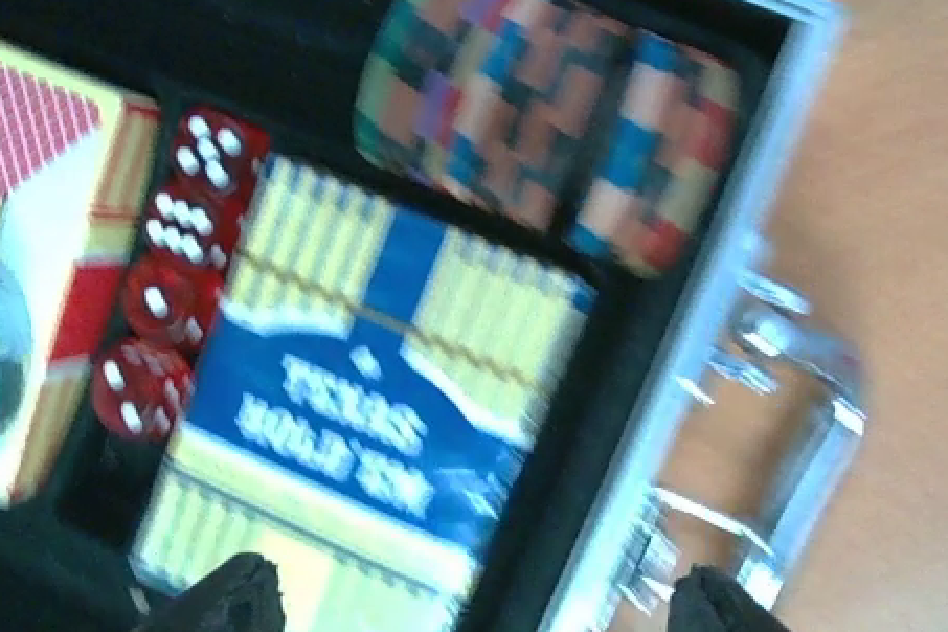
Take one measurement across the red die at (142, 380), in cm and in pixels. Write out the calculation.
Physical size ≈ 2.1 cm
Edge pixels: (127, 438), (152, 345)
Apparent size = √((152 − 127)² + (438 − 345)²) = 96 px
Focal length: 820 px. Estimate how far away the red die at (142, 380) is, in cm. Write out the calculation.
Depth = focal length × physical size / apparent size = 820 × 2.1 / 96 = 17.9 cm
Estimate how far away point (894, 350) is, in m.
0.167
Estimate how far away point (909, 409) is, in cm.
16.7
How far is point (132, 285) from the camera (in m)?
0.172
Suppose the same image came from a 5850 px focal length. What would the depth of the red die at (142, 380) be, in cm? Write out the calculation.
Depth = focal length × physical size / apparent size = 5850 × 2.1 / 96 = 128.0 cm
